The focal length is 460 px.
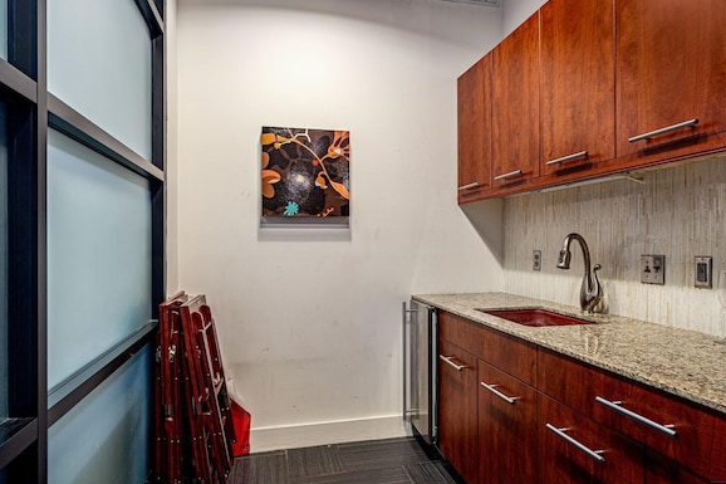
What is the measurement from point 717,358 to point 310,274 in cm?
198

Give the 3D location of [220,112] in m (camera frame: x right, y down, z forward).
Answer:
(-0.82, -0.74, 2.64)

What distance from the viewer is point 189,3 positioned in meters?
2.59

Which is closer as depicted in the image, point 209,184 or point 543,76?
point 543,76

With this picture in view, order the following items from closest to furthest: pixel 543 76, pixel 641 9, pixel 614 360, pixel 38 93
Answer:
1. pixel 38 93
2. pixel 614 360
3. pixel 641 9
4. pixel 543 76

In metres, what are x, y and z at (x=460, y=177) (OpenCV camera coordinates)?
(0.62, -0.41, 2.91)

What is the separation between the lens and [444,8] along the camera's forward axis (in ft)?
9.60

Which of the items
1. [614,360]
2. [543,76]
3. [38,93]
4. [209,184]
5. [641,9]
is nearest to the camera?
[38,93]

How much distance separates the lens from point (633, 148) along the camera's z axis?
1.53 metres

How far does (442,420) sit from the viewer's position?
7.86 ft

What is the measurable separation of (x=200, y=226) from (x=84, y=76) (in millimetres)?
1265

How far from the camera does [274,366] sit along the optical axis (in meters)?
2.71

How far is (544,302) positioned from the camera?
250 cm

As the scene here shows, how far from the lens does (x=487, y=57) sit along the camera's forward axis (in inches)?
99.2

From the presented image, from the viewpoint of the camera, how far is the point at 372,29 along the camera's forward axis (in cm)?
283

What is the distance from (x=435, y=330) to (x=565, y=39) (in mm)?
1489

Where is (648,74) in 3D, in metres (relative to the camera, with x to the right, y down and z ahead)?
(0.92, -0.54, 1.46)

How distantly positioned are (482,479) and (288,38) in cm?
253

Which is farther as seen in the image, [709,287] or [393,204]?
[393,204]

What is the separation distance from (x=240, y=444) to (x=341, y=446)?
57cm

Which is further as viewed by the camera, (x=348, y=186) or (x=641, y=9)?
(x=348, y=186)

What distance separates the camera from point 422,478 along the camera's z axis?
2.30 meters

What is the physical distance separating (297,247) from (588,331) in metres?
1.64
